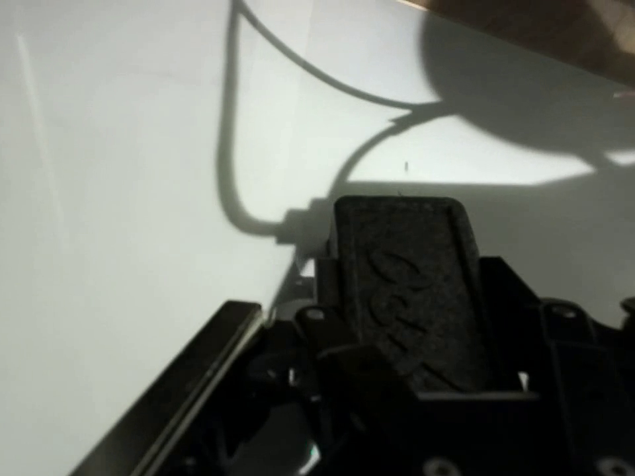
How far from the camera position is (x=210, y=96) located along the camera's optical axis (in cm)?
29.7

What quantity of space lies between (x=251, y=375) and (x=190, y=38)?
0.947 ft

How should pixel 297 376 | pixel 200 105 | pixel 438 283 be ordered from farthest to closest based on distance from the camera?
1. pixel 200 105
2. pixel 438 283
3. pixel 297 376

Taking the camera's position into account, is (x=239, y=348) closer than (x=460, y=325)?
Yes

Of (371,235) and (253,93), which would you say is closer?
(371,235)

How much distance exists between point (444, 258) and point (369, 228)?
2.8cm

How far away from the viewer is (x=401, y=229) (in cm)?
17.1

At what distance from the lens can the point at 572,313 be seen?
12.3 centimetres

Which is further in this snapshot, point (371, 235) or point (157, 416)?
point (371, 235)

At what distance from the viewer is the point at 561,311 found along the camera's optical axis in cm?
12.4

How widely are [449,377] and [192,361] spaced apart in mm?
73

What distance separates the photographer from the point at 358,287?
0.503 feet

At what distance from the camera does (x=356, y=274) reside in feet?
0.514

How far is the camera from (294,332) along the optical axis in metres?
0.123

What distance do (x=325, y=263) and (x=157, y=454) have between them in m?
0.084

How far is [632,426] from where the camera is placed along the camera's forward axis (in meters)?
0.078

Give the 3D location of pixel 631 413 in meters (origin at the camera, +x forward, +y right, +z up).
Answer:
(0.083, 0.054, -0.030)

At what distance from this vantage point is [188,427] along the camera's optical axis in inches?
3.37

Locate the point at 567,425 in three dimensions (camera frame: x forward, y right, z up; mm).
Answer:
(77, 40, -30)

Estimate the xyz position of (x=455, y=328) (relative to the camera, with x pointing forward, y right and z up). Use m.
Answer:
(0.145, 0.042, -0.027)

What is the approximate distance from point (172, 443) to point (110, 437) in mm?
11

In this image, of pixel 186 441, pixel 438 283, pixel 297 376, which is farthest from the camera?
pixel 438 283
